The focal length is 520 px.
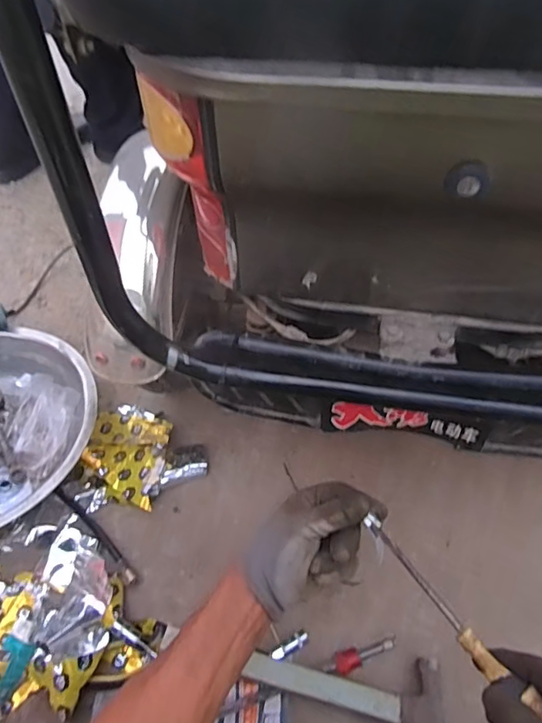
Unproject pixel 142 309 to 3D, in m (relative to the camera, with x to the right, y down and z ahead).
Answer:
(-0.154, -0.063, 0.614)

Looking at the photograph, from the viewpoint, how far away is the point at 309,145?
15.27 inches

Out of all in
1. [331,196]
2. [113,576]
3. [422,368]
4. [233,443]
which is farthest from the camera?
[233,443]

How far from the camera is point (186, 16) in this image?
32.5 cm

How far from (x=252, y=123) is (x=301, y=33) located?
0.069 meters

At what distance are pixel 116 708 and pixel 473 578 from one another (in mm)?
493

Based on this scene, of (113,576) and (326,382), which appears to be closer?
(326,382)

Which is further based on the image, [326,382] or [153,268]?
[153,268]

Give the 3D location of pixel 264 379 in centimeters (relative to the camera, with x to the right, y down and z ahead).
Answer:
(-0.7, 1.7, 49.3)

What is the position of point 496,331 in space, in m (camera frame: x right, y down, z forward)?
(0.232, -0.031, 0.533)

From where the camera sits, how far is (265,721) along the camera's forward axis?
584 mm

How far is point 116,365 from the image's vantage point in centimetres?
61.3

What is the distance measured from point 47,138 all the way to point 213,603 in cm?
39.3

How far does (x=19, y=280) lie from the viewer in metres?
1.022

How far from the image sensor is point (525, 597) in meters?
0.683

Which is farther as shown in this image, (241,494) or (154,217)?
(241,494)

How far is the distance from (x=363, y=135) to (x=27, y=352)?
26.64 inches

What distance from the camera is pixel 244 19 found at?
323 mm

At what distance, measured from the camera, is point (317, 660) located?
2.147ft

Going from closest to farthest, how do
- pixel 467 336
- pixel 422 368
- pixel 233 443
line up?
1. pixel 422 368
2. pixel 467 336
3. pixel 233 443

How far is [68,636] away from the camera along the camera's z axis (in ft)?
2.045

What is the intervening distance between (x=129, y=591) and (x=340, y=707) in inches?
11.92

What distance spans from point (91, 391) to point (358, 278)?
0.445 m
